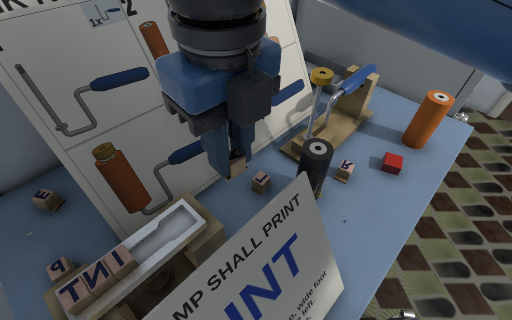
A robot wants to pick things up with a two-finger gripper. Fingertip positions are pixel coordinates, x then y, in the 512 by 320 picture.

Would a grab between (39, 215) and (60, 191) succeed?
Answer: Yes

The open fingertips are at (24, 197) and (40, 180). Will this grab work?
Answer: No

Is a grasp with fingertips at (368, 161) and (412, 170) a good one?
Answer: Yes

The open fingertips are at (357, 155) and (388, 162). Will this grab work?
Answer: No

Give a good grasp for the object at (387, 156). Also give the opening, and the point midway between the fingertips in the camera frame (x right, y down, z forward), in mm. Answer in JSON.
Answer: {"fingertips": [[374, 161], [406, 170]], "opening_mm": 52, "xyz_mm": [227, 10, 444]}

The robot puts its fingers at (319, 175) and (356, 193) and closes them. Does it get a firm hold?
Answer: No

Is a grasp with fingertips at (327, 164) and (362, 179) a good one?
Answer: Yes

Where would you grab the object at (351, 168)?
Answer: [[326, 165], [362, 182]]

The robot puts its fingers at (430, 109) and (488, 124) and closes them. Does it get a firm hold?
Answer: No

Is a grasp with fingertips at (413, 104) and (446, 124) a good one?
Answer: Yes

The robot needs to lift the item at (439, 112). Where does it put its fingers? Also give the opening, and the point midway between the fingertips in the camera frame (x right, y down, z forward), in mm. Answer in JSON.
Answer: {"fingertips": [[412, 105], [451, 120]], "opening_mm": 61, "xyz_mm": [293, -79, 438]}

